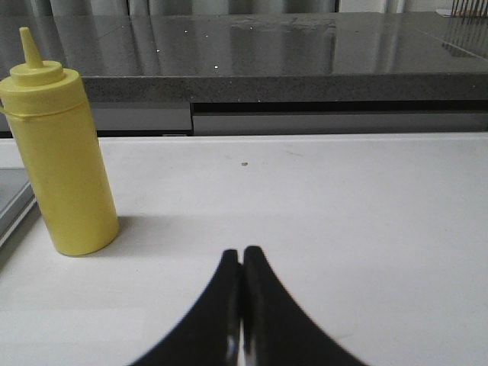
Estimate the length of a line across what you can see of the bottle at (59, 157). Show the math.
True span ~ 20.1 cm
Endpoints: (20, 27), (88, 254)
Apparent span = sqrt((88 - 20)**2 + (254 - 27)**2) = 237 px
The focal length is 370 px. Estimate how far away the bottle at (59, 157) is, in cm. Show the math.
Distance from the camera = focal length * true span / apparent span = 370 * 20.1 / 237 = 31.4 cm
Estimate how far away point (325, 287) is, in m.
0.319
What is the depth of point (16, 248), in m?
0.372
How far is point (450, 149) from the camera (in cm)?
53.2
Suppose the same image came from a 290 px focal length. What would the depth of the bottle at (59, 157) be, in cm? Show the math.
Distance from the camera = focal length * true span / apparent span = 290 * 20.1 / 237 = 24.6 cm
